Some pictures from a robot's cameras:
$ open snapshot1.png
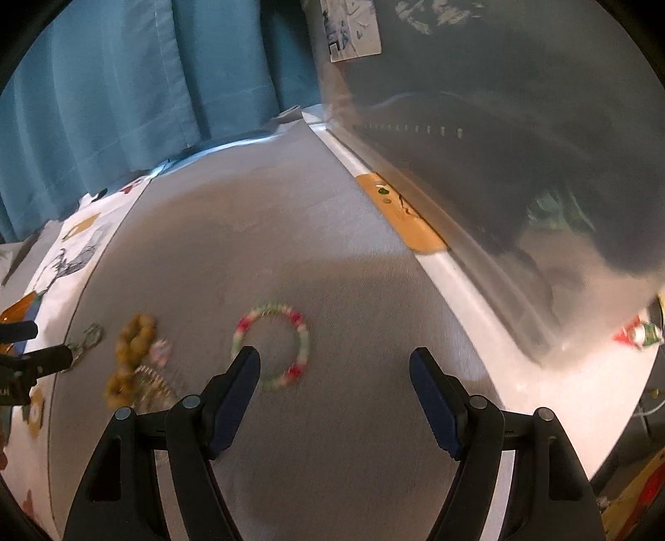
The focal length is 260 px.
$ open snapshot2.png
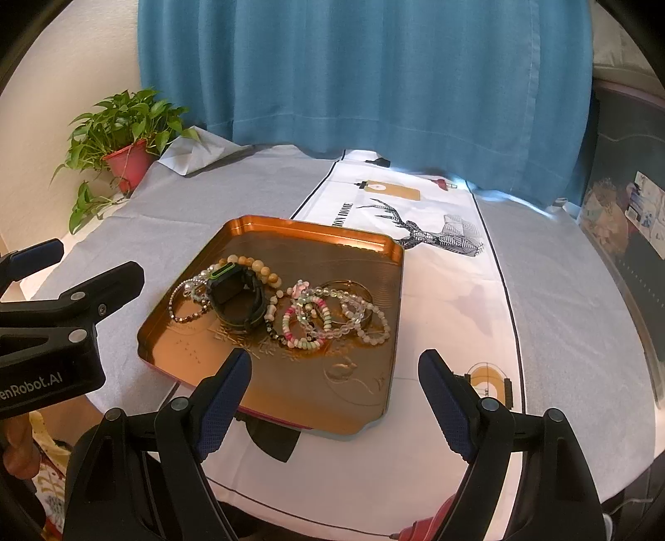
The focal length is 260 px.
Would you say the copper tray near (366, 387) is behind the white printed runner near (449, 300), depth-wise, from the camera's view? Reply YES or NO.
NO.
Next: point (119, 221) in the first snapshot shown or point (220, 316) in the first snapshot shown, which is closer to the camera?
Point (220, 316) in the first snapshot shown, I think.
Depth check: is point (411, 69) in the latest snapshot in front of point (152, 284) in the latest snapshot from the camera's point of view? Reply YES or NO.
NO.
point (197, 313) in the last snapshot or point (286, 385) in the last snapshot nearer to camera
Point (286, 385) in the last snapshot is the nearer one.
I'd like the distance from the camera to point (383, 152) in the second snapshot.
556 millimeters from the camera.
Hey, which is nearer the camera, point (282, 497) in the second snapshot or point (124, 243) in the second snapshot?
Point (282, 497) in the second snapshot is closer to the camera.
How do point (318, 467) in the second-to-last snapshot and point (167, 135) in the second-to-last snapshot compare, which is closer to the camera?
Point (318, 467) in the second-to-last snapshot is nearer the lens.
